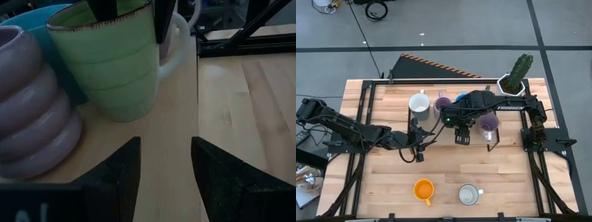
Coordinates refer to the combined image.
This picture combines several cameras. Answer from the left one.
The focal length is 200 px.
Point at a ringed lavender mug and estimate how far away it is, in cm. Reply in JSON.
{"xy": [11, 104], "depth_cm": 12.5}
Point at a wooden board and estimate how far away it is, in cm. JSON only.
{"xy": [168, 124], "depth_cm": 19.4}
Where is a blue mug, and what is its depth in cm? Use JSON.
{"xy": [32, 18], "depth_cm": 23.5}
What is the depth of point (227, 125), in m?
0.376
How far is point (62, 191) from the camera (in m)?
0.034
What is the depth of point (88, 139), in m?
0.193
